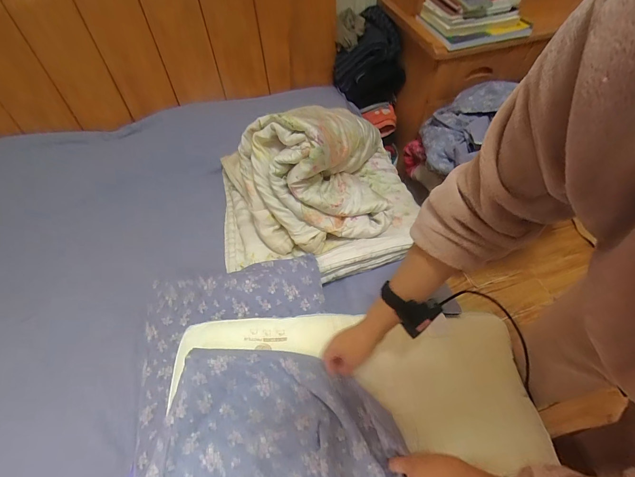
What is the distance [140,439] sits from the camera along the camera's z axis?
0.612 meters

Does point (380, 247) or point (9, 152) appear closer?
point (380, 247)

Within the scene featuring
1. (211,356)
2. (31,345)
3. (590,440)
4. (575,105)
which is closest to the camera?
(575,105)

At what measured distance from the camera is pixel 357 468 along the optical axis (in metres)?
0.516

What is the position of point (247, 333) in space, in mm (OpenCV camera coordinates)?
(-137, 187, 630)

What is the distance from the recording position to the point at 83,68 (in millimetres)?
1004

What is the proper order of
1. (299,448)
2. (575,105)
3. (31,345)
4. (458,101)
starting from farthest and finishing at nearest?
(458,101) → (31,345) → (299,448) → (575,105)

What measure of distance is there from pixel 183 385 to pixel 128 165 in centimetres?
95.3

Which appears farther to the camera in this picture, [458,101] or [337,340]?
[458,101]

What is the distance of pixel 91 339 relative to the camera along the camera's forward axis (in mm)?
873

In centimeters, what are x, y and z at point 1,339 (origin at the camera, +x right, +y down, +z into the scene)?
(-81.1, 25.8, 82.2)

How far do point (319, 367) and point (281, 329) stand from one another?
112mm

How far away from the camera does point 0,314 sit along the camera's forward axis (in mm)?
850

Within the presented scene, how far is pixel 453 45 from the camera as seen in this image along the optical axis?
3.048 feet

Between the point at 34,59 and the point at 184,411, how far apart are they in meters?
1.069

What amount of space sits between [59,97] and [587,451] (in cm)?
168.6

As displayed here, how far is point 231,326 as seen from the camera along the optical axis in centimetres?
64.9

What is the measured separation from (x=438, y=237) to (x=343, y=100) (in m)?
0.931

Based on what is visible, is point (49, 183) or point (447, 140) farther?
point (49, 183)

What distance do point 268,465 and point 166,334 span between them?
0.360 metres

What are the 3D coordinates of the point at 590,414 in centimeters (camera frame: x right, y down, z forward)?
(88.7, 57.1, 104.2)

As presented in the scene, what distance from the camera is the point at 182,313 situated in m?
0.724

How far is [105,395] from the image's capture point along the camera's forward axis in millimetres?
803
